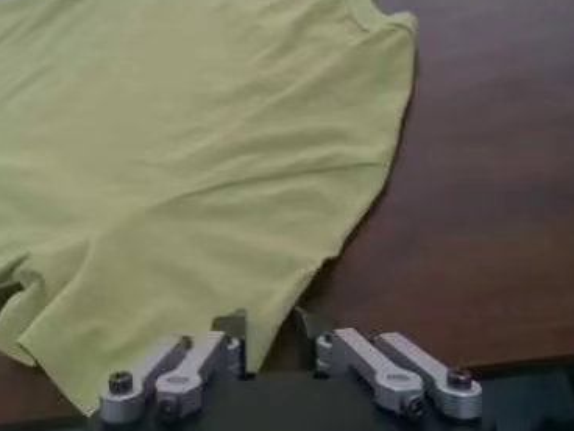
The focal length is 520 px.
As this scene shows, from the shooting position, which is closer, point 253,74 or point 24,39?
point 253,74

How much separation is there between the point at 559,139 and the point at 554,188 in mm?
37

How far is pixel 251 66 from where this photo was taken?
0.399 m

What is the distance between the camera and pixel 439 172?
0.991 ft

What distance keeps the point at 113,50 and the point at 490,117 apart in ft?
1.103

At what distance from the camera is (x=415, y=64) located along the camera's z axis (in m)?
0.367

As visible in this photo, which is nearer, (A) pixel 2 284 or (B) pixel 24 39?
(A) pixel 2 284

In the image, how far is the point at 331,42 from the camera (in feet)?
1.307

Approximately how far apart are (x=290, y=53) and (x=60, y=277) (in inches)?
9.36

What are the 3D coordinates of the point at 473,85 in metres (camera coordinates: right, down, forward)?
(0.121, -0.085, 0.342)

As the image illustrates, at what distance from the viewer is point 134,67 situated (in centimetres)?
43.7

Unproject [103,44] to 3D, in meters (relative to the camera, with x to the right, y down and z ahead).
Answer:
(-0.177, -0.165, 0.479)

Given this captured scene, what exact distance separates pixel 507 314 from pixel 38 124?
1.229 feet

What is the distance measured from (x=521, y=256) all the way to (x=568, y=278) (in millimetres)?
22

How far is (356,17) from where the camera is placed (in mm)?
408

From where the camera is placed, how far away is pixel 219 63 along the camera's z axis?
0.413 metres

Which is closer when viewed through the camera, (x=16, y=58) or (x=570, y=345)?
(x=570, y=345)

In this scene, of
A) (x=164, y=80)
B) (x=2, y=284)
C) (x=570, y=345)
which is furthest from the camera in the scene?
(x=164, y=80)

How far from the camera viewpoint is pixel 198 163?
1.099 feet

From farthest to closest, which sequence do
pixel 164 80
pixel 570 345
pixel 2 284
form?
pixel 164 80 → pixel 2 284 → pixel 570 345

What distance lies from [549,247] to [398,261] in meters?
0.071

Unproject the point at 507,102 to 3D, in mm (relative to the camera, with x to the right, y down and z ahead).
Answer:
(136, -70, 325)

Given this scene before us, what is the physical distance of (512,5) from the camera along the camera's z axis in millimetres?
386
